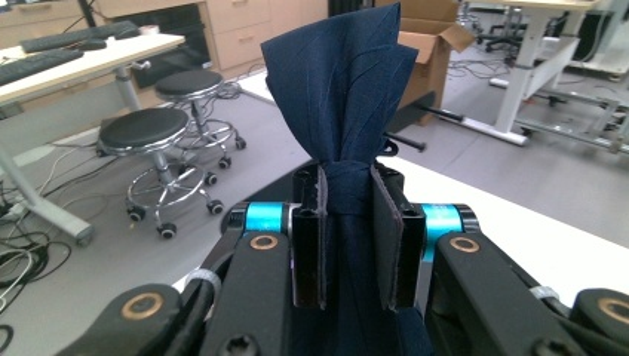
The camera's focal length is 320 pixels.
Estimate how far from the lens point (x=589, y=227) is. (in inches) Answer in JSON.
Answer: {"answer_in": 48.4}
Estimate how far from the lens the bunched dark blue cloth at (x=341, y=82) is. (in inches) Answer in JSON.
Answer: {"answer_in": 3.6}
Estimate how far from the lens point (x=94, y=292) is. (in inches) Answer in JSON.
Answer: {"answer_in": 44.0}
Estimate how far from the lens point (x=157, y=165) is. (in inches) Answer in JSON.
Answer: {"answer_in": 52.0}
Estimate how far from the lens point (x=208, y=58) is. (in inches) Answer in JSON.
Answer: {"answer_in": 99.9}
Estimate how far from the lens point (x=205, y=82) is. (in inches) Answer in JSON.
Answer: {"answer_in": 59.3}
